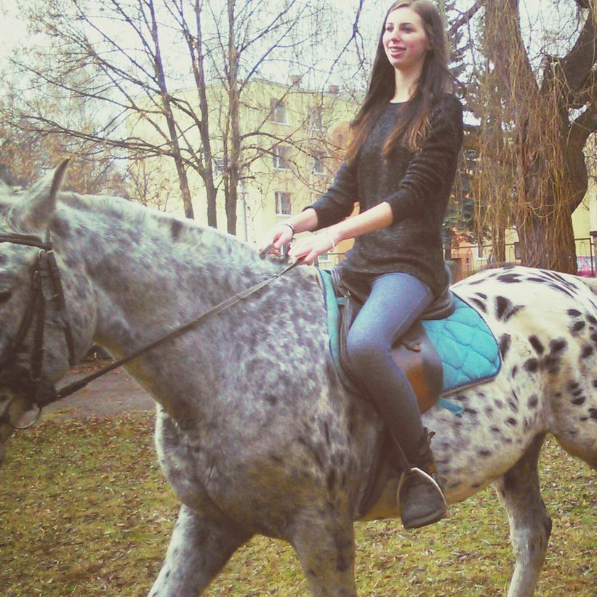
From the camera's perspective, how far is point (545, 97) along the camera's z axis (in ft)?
27.8

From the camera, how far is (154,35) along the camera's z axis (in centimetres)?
1490

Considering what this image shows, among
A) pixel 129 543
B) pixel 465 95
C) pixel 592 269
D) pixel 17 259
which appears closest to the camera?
pixel 17 259

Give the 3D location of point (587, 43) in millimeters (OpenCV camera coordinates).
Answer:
(3319, -2930, 8990)

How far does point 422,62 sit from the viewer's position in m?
2.98

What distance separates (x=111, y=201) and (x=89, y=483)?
511cm

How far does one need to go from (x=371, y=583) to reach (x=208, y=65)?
11704mm

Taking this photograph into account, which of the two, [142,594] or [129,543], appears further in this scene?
[129,543]

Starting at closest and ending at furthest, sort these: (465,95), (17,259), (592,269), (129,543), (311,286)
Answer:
(17,259), (311,286), (129,543), (465,95), (592,269)

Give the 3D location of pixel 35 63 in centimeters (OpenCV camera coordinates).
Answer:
(-498, -447, 1565)

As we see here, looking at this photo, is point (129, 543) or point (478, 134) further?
point (478, 134)

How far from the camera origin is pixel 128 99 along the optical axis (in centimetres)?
1595

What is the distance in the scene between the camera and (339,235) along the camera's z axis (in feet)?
8.43

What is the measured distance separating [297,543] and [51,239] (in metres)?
1.21

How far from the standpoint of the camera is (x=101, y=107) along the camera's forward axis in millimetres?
16614

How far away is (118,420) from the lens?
1015 cm

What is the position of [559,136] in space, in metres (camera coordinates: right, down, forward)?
(2.84, -1.77, 8.56)

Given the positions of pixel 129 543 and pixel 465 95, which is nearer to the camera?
pixel 129 543

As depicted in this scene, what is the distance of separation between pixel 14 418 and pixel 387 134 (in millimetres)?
1611

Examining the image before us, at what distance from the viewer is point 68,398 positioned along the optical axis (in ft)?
40.3

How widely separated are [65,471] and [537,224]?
5590 millimetres

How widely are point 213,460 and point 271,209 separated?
33346 millimetres

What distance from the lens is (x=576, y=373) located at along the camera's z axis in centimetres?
334
